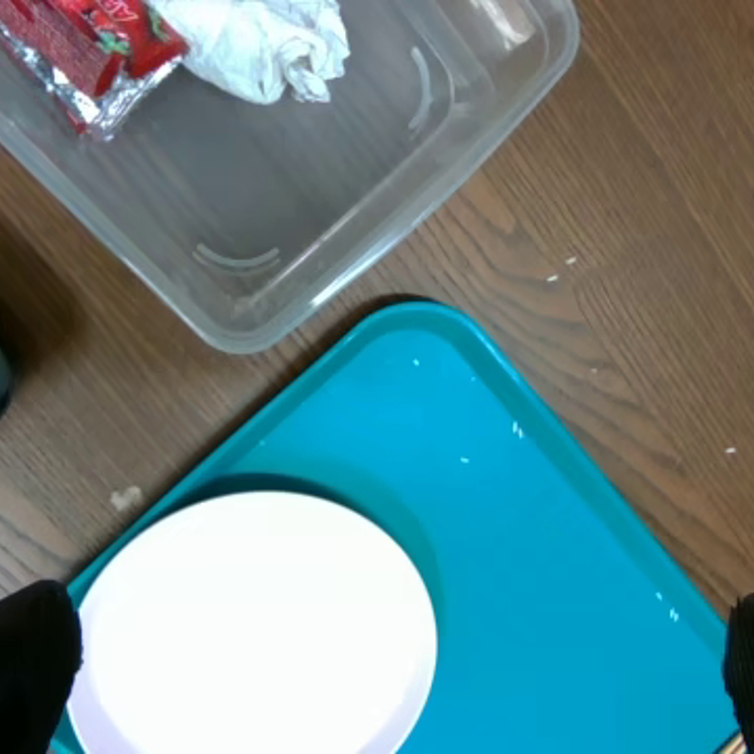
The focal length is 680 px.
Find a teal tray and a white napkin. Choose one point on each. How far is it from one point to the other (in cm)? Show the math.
Teal tray: pixel (413, 432), depth ≈ 36.5 cm
White napkin: pixel (269, 42), depth ≈ 27.8 cm
Difference in the image plane ≈ 17.7 cm
Depth difference = 36.5 - 27.8 = 8.7 cm
Distance = sqrt(difference in the image plane^2 + depth difference^2) = sqrt(17.7^2 + 8.7^2) = 19.7 cm
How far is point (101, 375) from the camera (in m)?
0.325
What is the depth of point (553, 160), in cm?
36.5
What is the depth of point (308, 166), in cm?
33.1
